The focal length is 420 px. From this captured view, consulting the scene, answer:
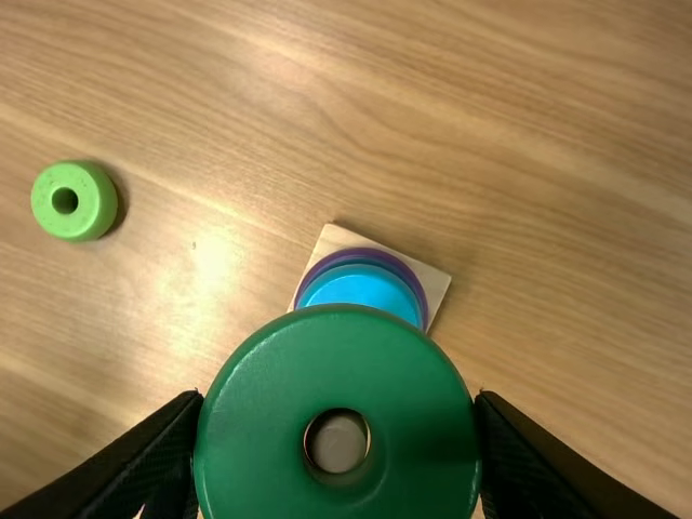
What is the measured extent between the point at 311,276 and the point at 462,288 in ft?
0.33

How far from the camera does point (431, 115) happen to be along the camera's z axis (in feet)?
0.86

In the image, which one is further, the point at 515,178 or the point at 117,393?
the point at 117,393

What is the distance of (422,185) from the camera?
0.877 ft

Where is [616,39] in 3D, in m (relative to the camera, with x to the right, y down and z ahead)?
(0.168, -0.135, 0.251)

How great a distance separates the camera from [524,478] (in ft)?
0.23

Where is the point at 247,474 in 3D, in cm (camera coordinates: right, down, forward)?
(-1.8, 4.1, 8.0)

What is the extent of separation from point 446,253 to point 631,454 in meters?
0.18

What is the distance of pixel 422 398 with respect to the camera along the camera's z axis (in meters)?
0.08

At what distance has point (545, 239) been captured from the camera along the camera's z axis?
26.5 cm

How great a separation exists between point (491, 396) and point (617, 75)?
0.845 feet

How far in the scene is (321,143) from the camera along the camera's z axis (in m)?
0.27

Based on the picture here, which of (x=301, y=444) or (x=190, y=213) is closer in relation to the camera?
(x=301, y=444)

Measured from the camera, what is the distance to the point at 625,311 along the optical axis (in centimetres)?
26.5

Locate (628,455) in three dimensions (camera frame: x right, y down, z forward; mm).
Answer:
(191, 128, 273)

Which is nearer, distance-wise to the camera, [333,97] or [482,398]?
[482,398]

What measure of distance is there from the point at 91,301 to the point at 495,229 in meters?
0.28

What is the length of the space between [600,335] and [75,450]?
37.2 centimetres

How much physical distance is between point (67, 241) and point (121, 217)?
4.3 centimetres

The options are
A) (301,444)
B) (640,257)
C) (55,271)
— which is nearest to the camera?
(301,444)

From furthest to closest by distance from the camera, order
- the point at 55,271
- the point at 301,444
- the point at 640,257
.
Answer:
1. the point at 55,271
2. the point at 640,257
3. the point at 301,444

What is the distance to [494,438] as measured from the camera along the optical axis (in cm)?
8.2

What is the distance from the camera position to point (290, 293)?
0.28 meters
